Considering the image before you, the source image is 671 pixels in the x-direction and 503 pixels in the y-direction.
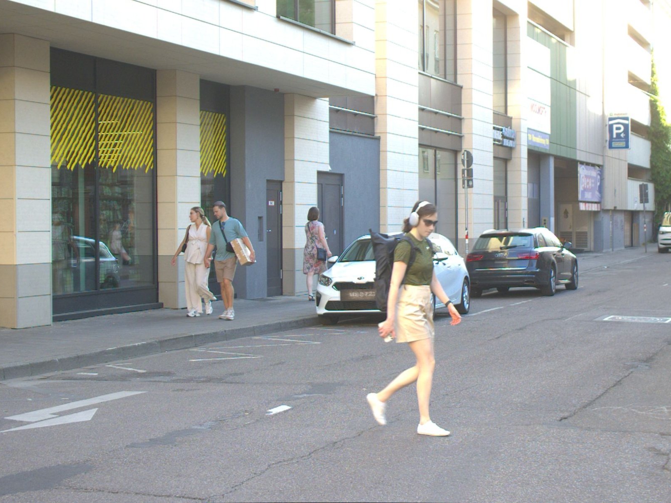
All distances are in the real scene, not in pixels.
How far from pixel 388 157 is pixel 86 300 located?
463 inches

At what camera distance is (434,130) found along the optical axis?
35.7m

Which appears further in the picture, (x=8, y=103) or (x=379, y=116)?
(x=379, y=116)

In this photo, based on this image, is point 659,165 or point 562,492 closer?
point 562,492

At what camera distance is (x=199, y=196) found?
23.3m

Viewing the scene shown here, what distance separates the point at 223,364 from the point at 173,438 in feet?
20.3

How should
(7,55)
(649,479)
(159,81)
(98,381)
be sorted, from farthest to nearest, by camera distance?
(159,81), (7,55), (98,381), (649,479)

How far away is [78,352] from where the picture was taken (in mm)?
16862

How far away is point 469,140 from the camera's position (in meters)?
40.2

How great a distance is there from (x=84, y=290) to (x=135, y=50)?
16.0ft

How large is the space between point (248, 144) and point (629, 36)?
44.9m

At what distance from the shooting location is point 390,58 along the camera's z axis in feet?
92.9

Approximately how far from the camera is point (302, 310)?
2555cm

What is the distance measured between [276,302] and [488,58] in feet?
55.0

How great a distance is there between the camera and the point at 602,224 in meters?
65.9

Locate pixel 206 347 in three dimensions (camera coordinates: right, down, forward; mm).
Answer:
(-1662, 1224, 18475)

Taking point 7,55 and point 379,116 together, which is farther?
point 379,116

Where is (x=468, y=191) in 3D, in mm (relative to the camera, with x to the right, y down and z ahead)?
(3828, -1723, 41356)

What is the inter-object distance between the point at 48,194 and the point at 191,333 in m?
2.82

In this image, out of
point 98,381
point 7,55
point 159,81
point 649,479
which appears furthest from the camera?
point 159,81

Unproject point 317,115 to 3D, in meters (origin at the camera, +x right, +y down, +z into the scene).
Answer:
(-0.35, -2.64, 27.99)

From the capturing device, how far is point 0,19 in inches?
647

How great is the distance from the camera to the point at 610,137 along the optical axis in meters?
62.9
